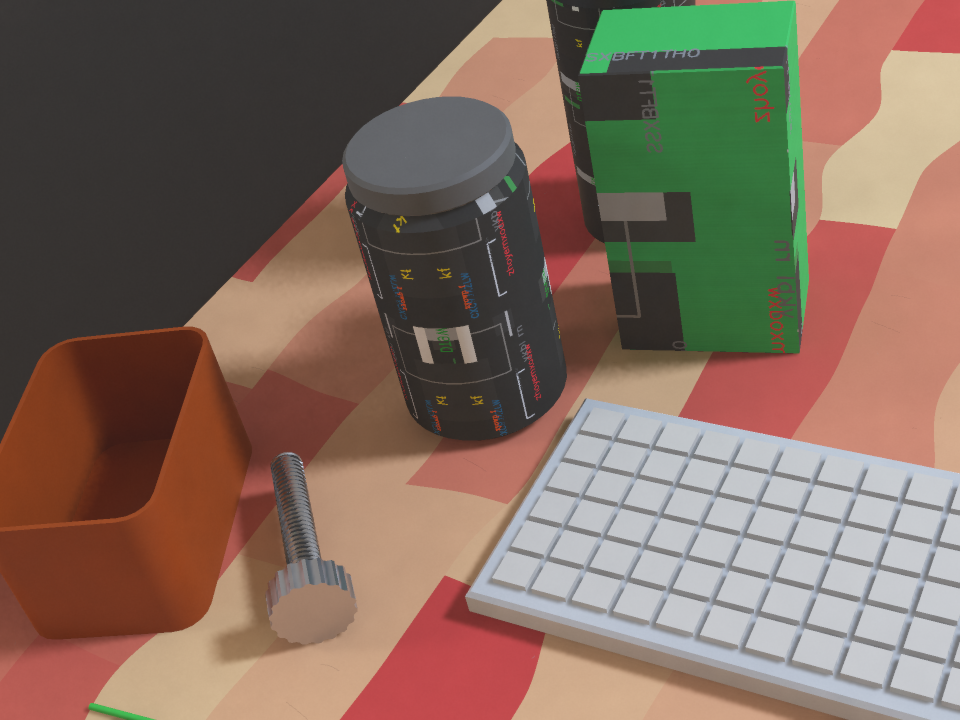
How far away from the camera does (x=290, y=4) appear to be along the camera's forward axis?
53.47 inches

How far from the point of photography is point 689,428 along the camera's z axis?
0.662 metres

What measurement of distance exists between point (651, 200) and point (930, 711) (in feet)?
0.863

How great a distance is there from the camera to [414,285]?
639 mm

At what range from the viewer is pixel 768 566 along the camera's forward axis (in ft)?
1.943

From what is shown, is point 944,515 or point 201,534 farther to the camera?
point 201,534

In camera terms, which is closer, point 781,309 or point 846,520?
point 846,520

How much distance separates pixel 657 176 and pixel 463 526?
18.6 cm

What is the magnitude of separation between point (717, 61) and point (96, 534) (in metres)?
0.336

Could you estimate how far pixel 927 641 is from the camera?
1.805ft

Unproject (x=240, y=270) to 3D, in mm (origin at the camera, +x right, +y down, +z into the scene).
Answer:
(-144, -54, 858)

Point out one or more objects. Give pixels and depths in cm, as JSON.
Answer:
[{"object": "jar", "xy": [456, 265], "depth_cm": 63.0}, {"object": "bolt", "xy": [306, 580], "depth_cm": 60.6}]

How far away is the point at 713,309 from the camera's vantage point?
0.704m

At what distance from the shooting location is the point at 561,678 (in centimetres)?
59.0

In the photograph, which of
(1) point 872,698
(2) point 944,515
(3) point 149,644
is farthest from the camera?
(3) point 149,644

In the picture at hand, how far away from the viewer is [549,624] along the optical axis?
601 mm

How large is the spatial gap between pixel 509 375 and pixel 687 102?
15.1cm

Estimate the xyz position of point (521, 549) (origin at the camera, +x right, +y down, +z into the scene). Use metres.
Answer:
(0.018, 0.083, 0.625)
